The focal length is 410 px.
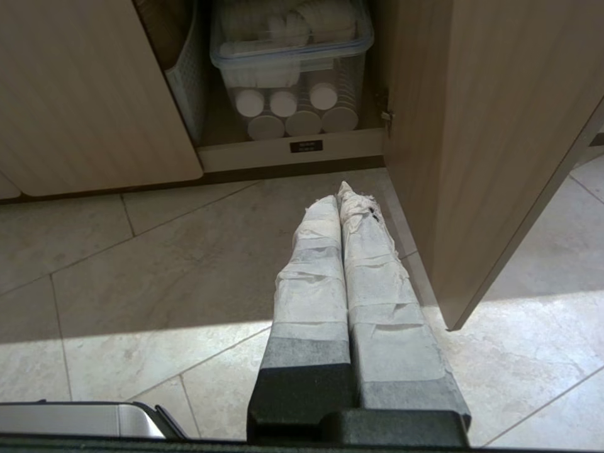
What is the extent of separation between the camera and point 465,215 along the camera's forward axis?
523mm

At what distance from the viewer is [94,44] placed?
25.00 inches

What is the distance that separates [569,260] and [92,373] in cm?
92.7

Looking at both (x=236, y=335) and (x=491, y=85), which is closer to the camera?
(x=491, y=85)

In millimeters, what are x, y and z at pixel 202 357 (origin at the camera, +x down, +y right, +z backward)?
(237, -179, -733)

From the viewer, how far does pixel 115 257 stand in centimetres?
87.4

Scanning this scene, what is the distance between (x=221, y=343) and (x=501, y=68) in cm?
61.6

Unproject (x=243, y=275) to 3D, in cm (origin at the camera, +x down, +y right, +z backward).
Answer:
(10.0, -11.9, -81.9)

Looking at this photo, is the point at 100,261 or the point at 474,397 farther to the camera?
the point at 100,261

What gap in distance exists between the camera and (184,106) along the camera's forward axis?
33.18 inches

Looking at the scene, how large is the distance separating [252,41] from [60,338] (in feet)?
2.22

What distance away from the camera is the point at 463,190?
1.699 ft

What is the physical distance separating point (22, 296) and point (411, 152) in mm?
827

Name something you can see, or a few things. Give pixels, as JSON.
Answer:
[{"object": "clear plastic tub", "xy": [292, 57]}]

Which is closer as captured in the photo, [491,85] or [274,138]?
[491,85]

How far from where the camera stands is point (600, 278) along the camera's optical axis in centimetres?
75.7

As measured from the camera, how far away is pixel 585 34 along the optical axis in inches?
10.88

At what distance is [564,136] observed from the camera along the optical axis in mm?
316
